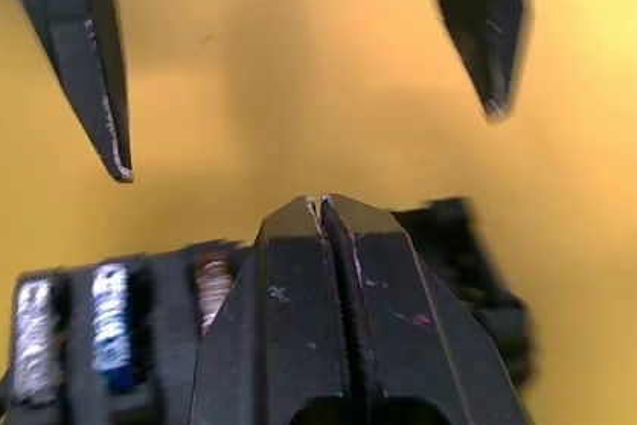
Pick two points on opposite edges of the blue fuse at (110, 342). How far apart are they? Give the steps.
Actual span ≈ 2.4 cm
Edge pixels: (106, 266), (113, 390)
Apparent span = sqrt((113 - 106)^2 + (390 - 266)^2) = 124 px
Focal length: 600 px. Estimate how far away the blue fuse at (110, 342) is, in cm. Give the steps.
Depth = focal length * actual span / apparent span = 600 * 2.4 / 124 = 11.6 cm
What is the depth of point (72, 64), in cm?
10.6
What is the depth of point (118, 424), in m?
0.104
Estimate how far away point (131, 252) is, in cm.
14.5
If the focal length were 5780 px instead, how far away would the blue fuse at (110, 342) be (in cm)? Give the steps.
Depth = focal length * actual span / apparent span = 5780 * 2.4 / 124 = 111.9 cm
